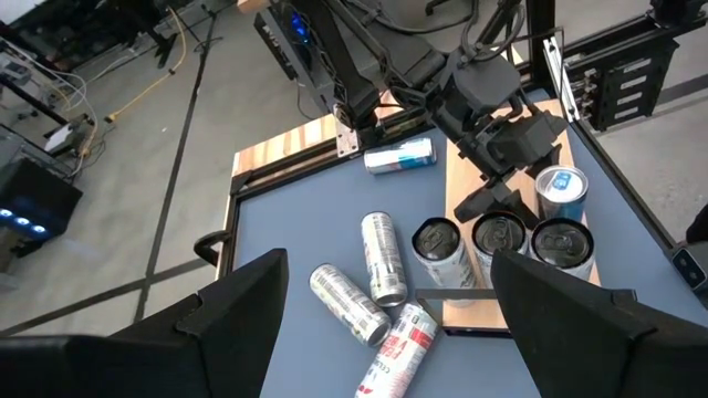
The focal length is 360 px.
**Question:** Roughly how long would you say the silver can at 384,266 is? In cm, please. Roughly is fine. Just the number.
**Answer:** 16

**Question:** Which one is closer to the lens, the silver can at 384,266 or the blue can at 561,180, in this image?
**Answer:** blue can

**Question:** What width must the gripper clear to close on the silver can at 384,266? In cm, please. Roughly is fine. Just the number.
**Answer:** 5

